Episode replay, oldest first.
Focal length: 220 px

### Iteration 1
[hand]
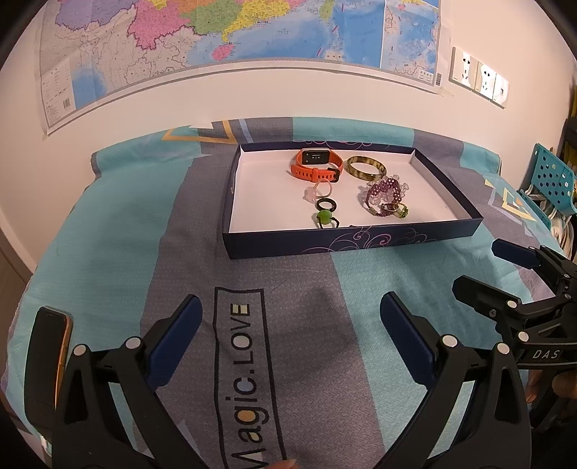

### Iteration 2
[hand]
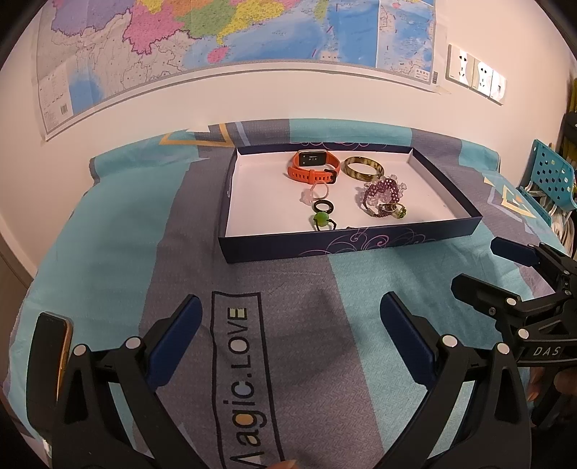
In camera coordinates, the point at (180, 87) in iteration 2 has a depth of 291 millimeters.
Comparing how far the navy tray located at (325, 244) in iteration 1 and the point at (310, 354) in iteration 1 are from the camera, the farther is the navy tray located at (325, 244) in iteration 1.
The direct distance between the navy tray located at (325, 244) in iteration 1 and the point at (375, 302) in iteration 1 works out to 66 millimeters.
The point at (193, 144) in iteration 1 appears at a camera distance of 353 millimeters.
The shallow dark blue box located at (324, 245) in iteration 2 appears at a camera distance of 189 millimeters.
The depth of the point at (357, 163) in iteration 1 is 324 millimeters.
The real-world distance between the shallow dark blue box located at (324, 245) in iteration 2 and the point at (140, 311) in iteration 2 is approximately 172 millimeters.
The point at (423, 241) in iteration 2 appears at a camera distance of 205 millimeters.
